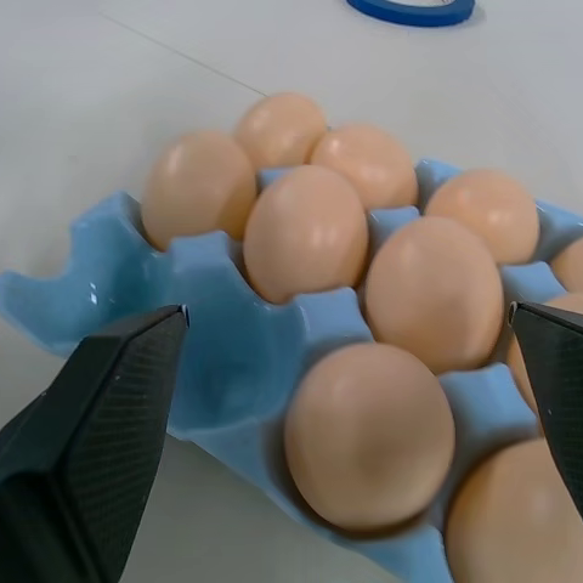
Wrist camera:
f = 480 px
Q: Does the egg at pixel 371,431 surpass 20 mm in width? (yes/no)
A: yes
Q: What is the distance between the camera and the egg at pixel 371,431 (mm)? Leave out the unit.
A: 103
